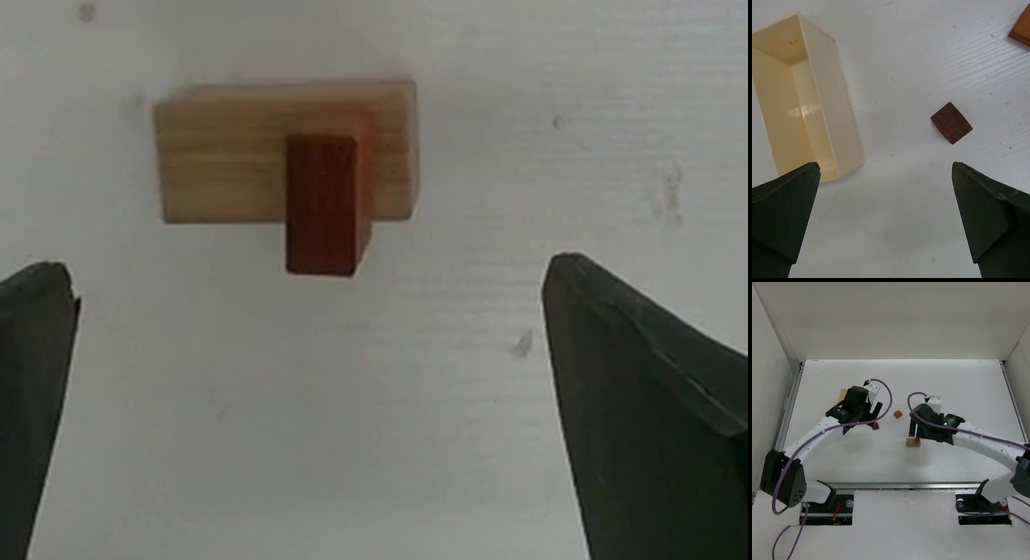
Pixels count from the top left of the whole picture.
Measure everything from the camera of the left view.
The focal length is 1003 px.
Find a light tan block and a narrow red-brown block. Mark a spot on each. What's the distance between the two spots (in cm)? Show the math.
Light tan block: pixel (239, 155), depth ≈ 23.0 cm
Narrow red-brown block: pixel (324, 197), depth ≈ 19.9 cm
Gap across the image ≈ 2.2 cm
Depth gap = 23.0 − 19.9 = 3.1 cm
Total distance = √(gap across the image² + depth gap²) = √(2.2² + 3.1²) = 3.8 cm
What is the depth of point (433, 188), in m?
0.256
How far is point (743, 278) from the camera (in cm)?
24.9
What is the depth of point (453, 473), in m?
0.271
